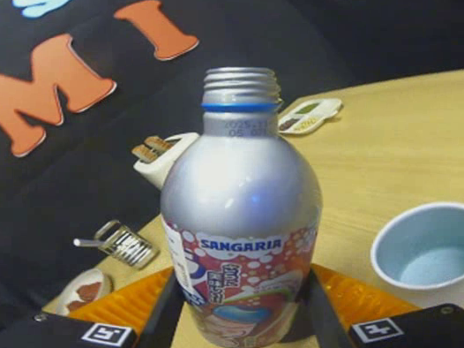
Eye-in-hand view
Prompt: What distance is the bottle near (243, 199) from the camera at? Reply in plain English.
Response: Looks like 9.3cm.

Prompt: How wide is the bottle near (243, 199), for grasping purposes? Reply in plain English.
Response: It measures about 6.0cm.

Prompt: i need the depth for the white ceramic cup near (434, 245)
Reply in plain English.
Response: I'd say 15.8cm.

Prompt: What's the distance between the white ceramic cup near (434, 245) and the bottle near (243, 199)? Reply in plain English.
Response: Roughly 15.9cm.

